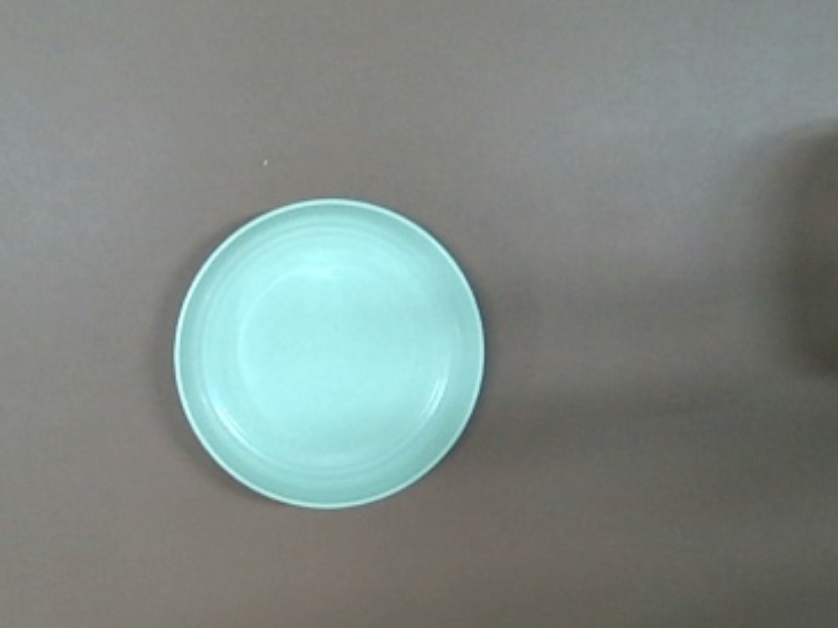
- I'm about to grab the pale green plate. How wide is it?
- About 183 millimeters, judging by the image.
